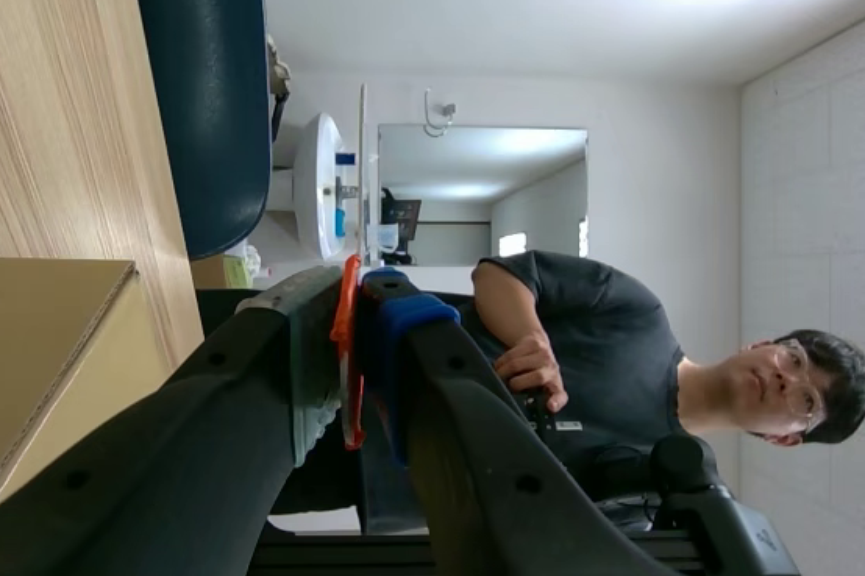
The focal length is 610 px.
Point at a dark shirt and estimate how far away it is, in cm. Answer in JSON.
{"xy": [617, 350], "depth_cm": 107.7}
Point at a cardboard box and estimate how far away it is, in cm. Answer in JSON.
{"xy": [27, 350], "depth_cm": 15.6}
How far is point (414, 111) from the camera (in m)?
2.897
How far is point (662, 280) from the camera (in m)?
2.909
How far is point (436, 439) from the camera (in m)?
0.085
